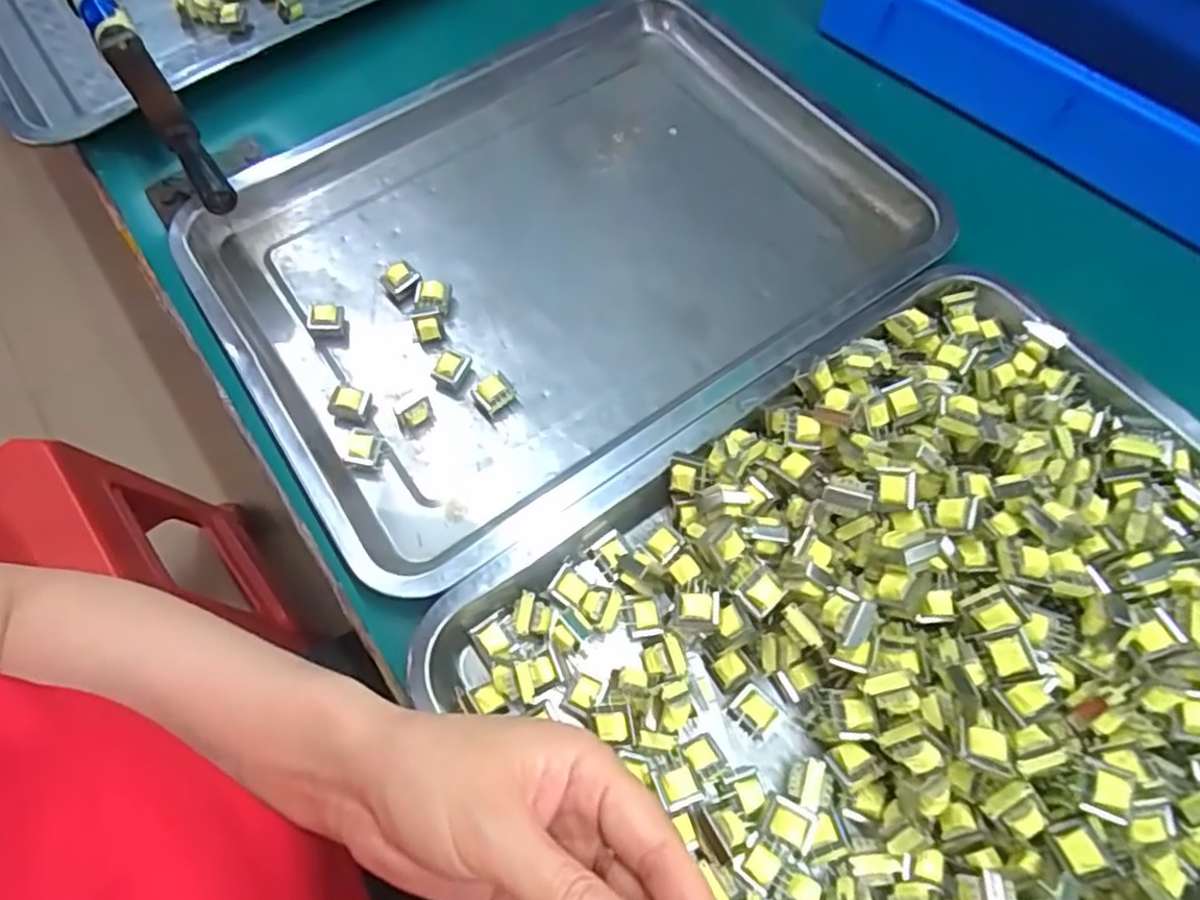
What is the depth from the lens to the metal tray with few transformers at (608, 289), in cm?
43.0
